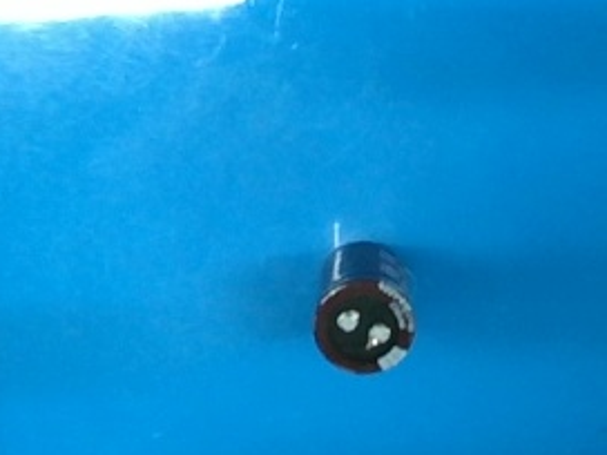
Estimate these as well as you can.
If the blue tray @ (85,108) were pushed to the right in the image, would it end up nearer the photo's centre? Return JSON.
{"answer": "yes"}
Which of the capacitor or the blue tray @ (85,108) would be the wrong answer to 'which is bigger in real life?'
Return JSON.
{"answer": "the capacitor"}
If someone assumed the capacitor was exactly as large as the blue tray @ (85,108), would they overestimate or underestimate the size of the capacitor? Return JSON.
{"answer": "overestimate"}
